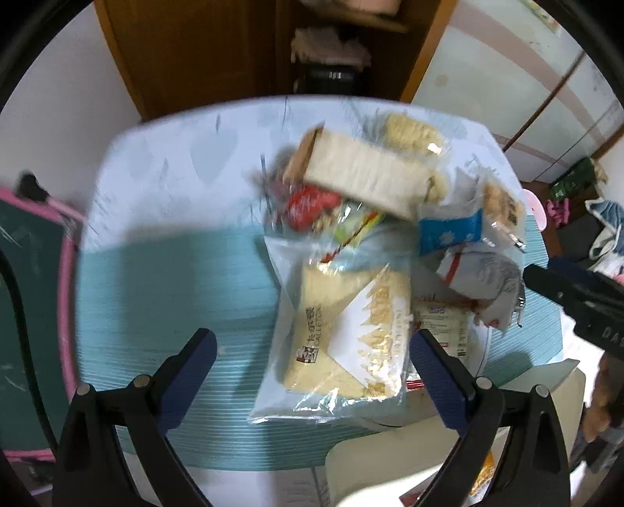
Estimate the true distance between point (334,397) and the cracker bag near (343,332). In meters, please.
0.062 m
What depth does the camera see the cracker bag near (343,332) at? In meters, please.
0.161 m
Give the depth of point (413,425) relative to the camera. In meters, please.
0.166 m
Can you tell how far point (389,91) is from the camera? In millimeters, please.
657 mm
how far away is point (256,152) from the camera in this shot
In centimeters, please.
23.4 cm
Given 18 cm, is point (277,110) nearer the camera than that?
No
